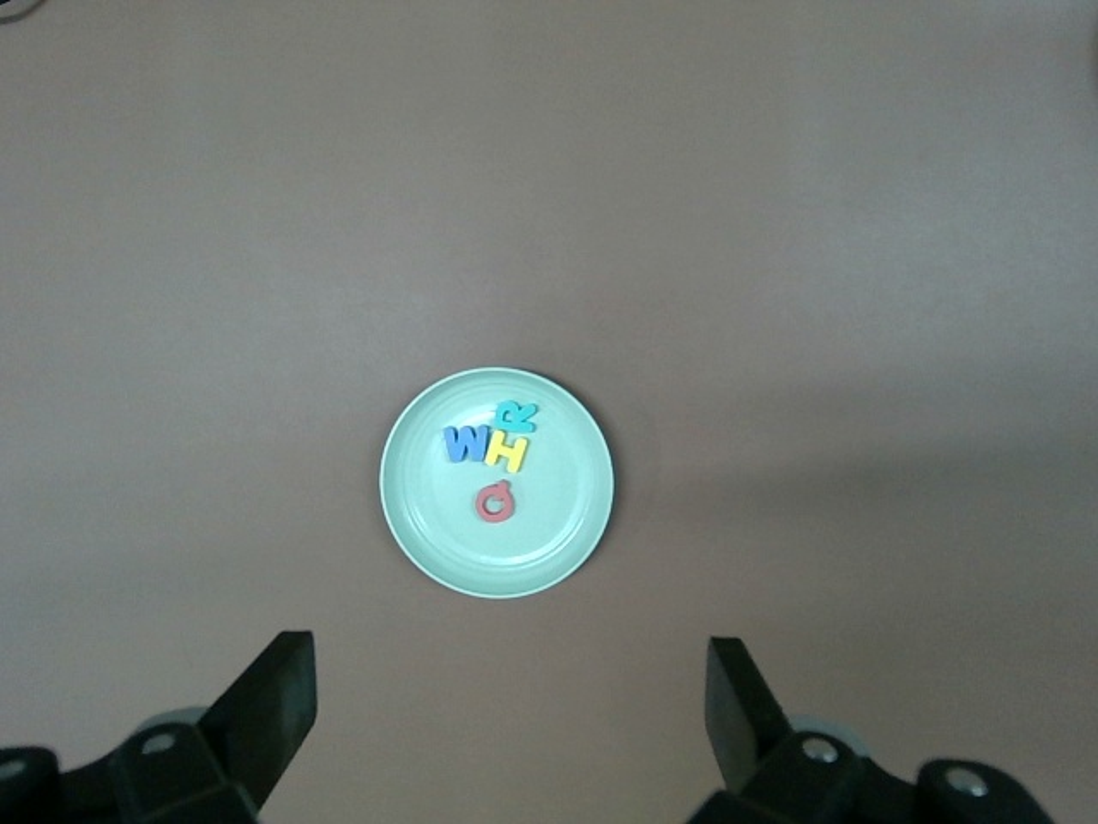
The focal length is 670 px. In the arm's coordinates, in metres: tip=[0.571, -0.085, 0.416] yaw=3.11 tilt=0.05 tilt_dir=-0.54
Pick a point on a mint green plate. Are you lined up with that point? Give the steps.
Mint green plate: pixel (517, 557)
Spot straight below the gripper: (564, 458)
Offset right in the picture ≈ -0.044 m
Offset up in the picture ≈ -0.087 m
Picture right, in the arm's axes = (cos(yaw), sin(yaw)) = (cos(3.11), sin(3.11)) = (-1.000, 0.032)
Picture up, in the arm's axes = (-sin(yaw), cos(yaw)) = (-0.032, -1.000)
Move = offset right × picture right + offset up × picture up = -0.044 × (-1.000, 0.032) + (-0.087) × (-0.032, -1.000) = (0.047, 0.086) m
New position = tip + move = (0.571, -0.085) + (0.047, 0.086) = (0.618, 0.001) m
Distance to move = √(0.047² + 0.086²) = 0.098 m
Lined up (within 0.02 m)? 0.098 ≥ 0.02, so no
